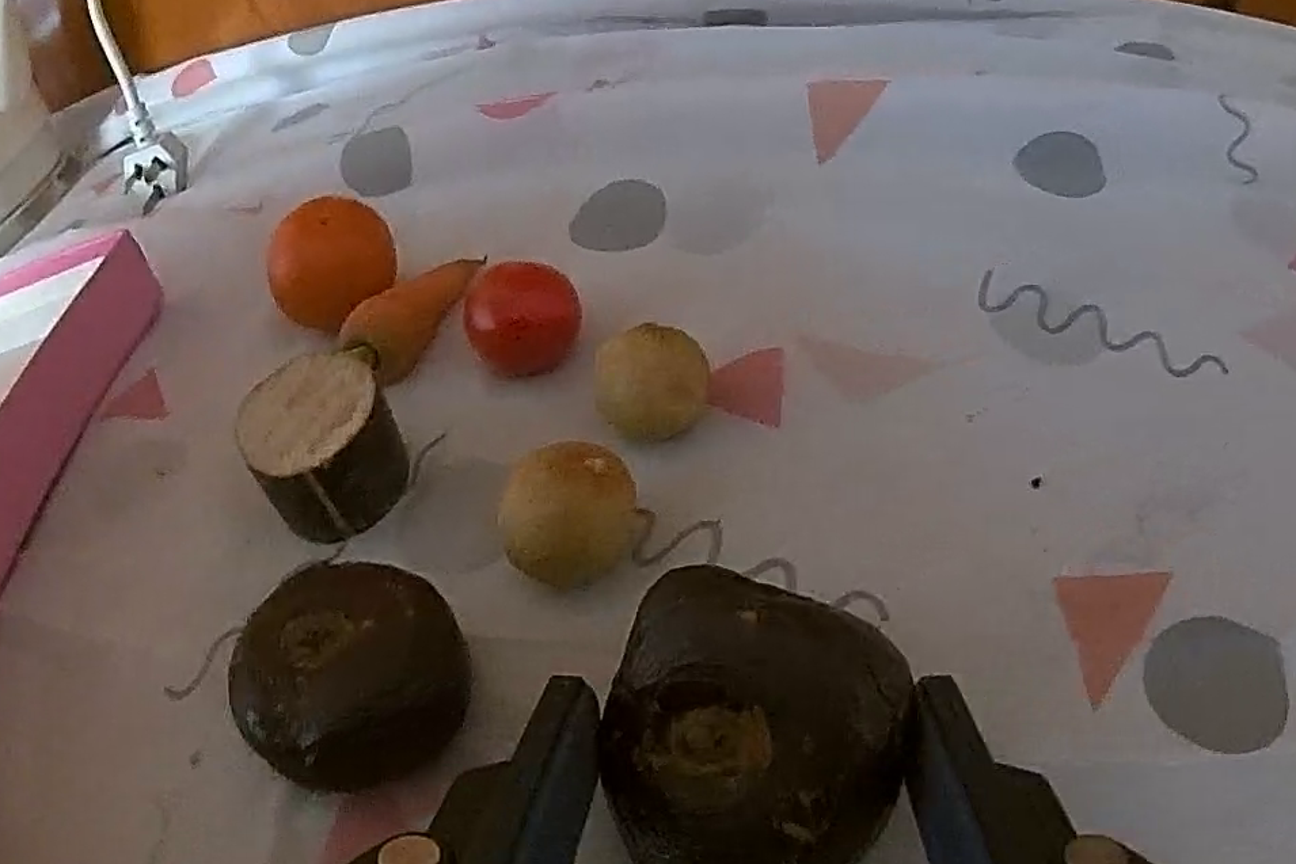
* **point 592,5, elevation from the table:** 2.0 centimeters
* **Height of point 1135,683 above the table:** 0.0 centimeters
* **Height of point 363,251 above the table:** 2.0 centimeters
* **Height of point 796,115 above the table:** 1.9 centimeters
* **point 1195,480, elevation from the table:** 0.0 centimeters
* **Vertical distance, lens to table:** 12.7 centimeters
